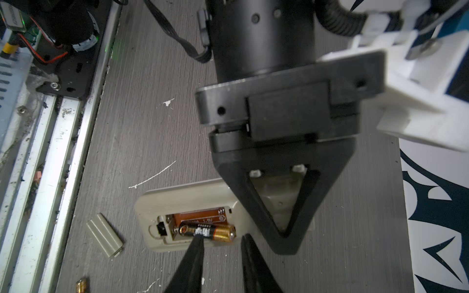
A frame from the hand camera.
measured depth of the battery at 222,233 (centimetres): 11.4
